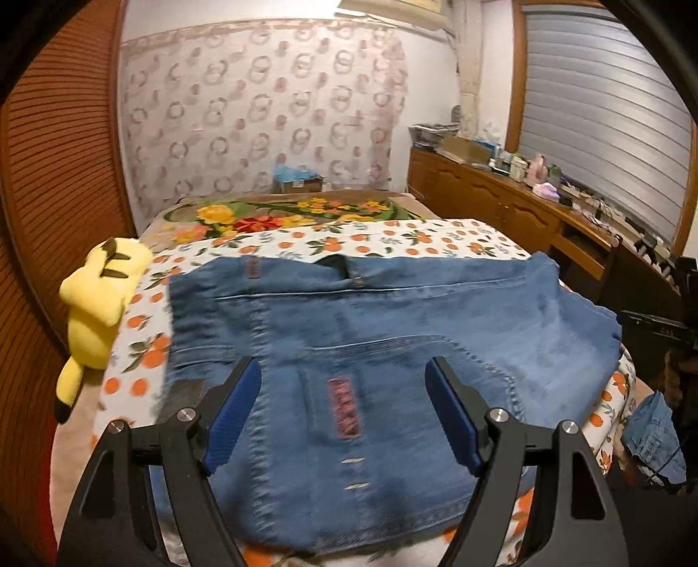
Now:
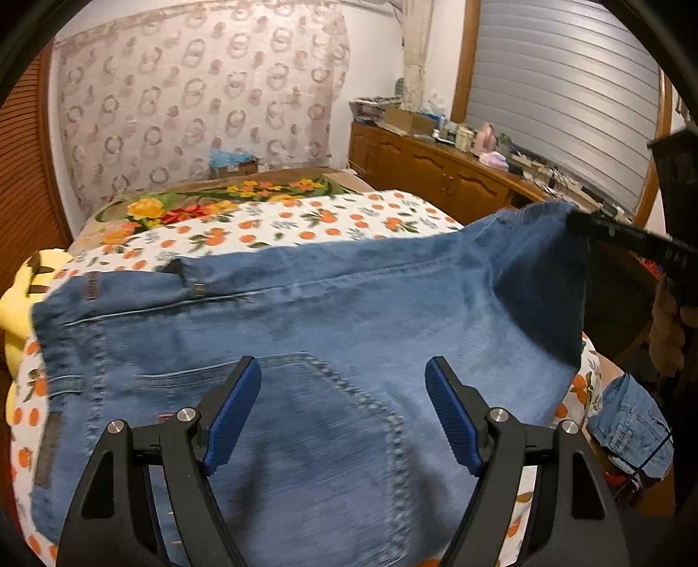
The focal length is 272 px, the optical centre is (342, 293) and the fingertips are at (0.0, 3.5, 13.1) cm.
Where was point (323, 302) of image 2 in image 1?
[446, 300]
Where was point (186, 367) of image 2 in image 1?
[351, 341]
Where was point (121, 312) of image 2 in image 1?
[286, 292]
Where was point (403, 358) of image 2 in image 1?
[505, 344]
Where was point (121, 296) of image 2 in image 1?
[286, 279]
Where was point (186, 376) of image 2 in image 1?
[353, 348]
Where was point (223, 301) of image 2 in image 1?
[376, 293]
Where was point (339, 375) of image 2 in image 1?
[467, 351]
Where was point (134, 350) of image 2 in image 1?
[298, 325]
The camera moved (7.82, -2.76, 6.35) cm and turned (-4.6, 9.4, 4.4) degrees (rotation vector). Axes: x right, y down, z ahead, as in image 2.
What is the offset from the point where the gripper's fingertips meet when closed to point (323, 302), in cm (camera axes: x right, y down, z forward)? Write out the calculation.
In image 1: (446, 300)
Lens distortion: too large to triangulate
Depth by eye ≈ 21.9 cm
Right of the camera = (x − centre x) × depth ÷ focal length = (323 − 342) × 21.9 ÷ 272 = -1.5 cm
Down from the camera = (y − centre y) × depth ÷ focal length = (302 − 293) × 21.9 ÷ 272 = 0.7 cm
Offset = (right, down, depth) − fingertips = (-1.5, 0.7, 21.9) − (0.0, 3.5, 13.1) = (-1.5, -2.8, 8.8) cm
Is that point where the fingertips would close? no
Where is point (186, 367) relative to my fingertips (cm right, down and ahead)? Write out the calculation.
In image 1: (351, 341)
Lens distortion: too large to triangulate
Depth by eye ≈ 15.2 cm
Right of the camera ≈ -10.3 cm
Down from the camera ≈ 4.8 cm
Offset = (right, down, depth) − fingertips = (-10.3, 4.8, 15.2) − (0.0, 3.5, 13.1) = (-10.3, 1.3, 2.1) cm
Is that point where the fingertips would close? no
